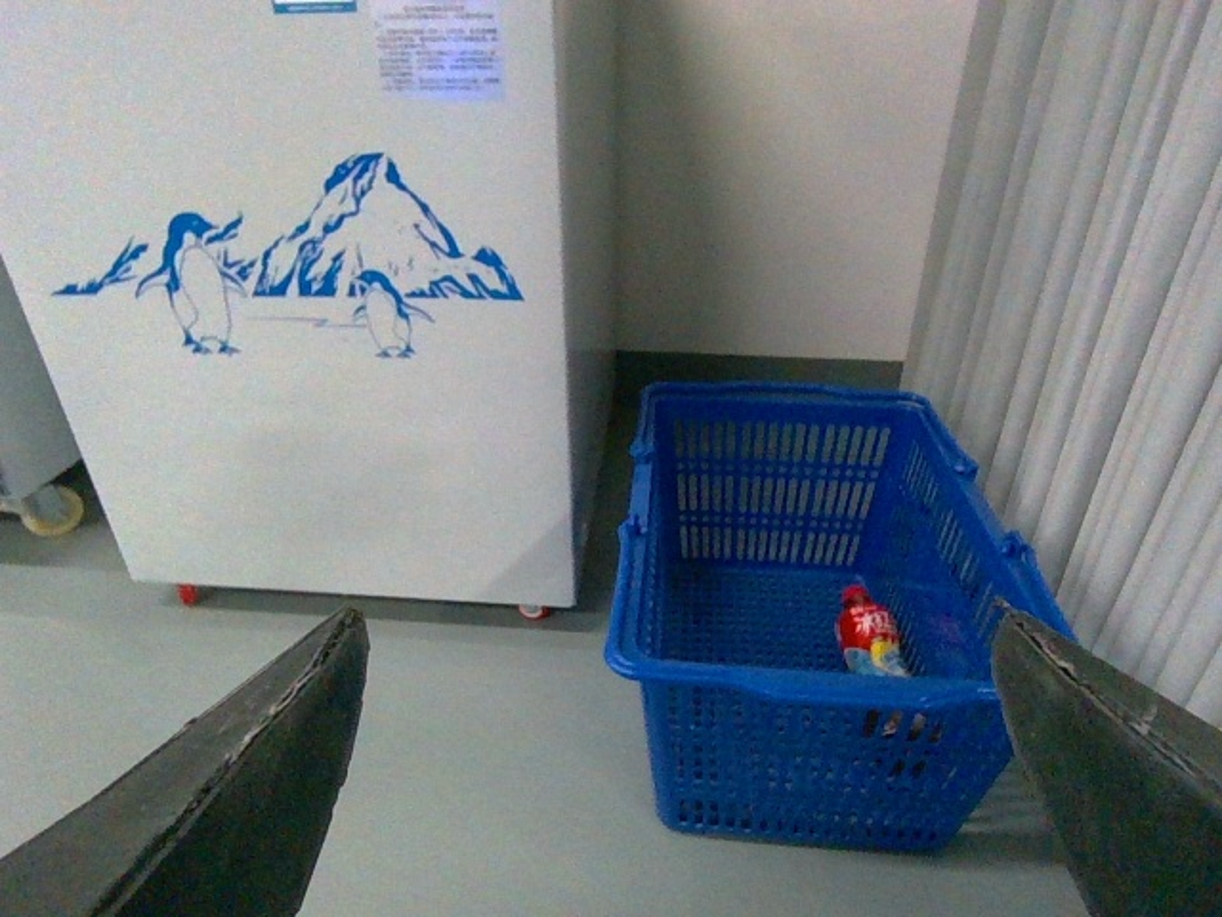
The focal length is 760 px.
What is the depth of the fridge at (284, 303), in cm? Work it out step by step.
True size ≈ 49.6 cm
Endpoints: (20, 303), (564, 303)
Size in the image = 564 - 20 = 544 px
Depth = focal length × true size / size in the image = 760 × 49.6 / 544 = 69.3 cm
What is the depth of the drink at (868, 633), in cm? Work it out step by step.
True size ≈ 5.9 cm
Endpoints: (839, 641), (897, 626)
Size in the image = √((897 - 839)² + (641 - 626)²) = 60 px
Depth = focal length × true size / size in the image = 760 × 5.9 / 60 = 74.7 cm
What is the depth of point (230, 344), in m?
0.694
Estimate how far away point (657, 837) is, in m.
0.672
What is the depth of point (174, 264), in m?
0.656
